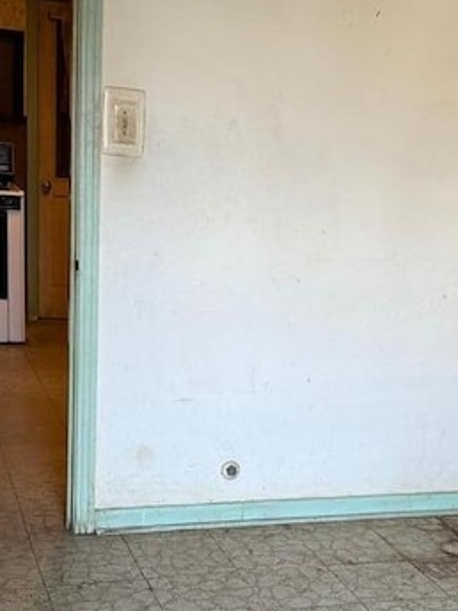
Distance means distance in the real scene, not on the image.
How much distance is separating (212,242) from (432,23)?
1.05 meters

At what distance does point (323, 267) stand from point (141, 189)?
2.24ft

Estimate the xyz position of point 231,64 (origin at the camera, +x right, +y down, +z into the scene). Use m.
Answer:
(0.01, -0.76, 3.33)

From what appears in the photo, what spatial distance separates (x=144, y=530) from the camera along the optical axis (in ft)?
11.3

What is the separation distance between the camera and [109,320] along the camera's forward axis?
333cm

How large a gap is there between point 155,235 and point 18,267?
3.22m

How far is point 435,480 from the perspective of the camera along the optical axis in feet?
12.4

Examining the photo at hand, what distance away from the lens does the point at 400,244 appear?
357 cm

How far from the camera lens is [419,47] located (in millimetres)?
3490

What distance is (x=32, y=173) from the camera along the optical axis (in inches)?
285

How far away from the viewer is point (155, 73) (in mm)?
3274

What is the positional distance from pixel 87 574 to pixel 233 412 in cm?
78

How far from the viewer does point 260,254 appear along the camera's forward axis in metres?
3.44

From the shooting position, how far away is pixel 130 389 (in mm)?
3388

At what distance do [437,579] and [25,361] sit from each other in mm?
3402

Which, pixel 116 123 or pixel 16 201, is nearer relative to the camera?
pixel 116 123

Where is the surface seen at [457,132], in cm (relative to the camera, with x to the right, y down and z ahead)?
(80, -60, 357)

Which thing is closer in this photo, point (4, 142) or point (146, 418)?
point (146, 418)

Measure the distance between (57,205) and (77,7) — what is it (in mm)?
4218

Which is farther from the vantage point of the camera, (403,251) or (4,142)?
(4,142)

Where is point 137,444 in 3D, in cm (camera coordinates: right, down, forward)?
(-31, 48, 343)
